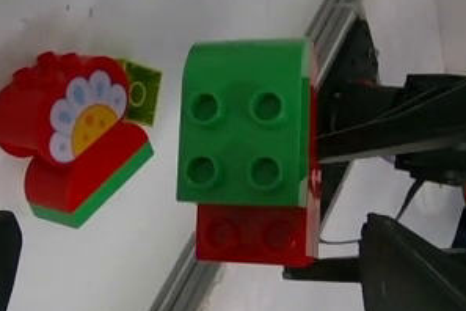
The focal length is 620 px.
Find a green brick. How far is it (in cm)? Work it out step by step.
Pixel: (248, 88)
Edges: (242, 205), (246, 41)
Apparent span = sqrt((246 - 242)^2 + (205 - 41)^2) = 164 px
True span ≈ 4.4 cm
Depth = focal length * true span / apparent span = 620 * 4.4 / 164 = 16.6 cm
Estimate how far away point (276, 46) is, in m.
0.16
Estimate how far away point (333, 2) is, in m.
0.56
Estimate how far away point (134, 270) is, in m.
0.39
